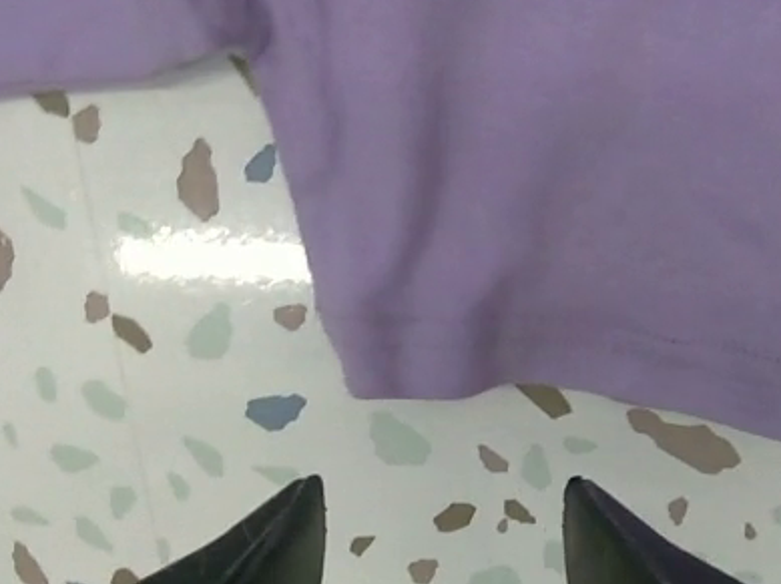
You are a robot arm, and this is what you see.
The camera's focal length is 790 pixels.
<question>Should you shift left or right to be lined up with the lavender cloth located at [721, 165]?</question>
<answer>right</answer>
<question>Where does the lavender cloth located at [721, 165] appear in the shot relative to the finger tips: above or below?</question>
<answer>above</answer>
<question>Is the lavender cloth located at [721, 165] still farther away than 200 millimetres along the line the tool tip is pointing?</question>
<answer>no</answer>
